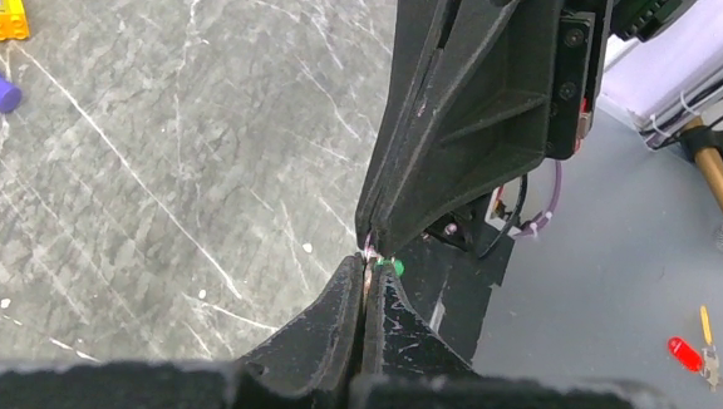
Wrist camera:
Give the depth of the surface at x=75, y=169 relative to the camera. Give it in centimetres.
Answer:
49.1 centimetres
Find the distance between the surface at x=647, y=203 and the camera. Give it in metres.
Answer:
0.717 metres
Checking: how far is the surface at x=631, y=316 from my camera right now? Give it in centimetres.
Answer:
61.3 centimetres
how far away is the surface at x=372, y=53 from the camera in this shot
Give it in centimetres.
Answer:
68.4 centimetres
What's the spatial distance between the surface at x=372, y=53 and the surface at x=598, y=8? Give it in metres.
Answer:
0.529 metres
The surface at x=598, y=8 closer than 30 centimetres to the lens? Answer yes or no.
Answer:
Yes
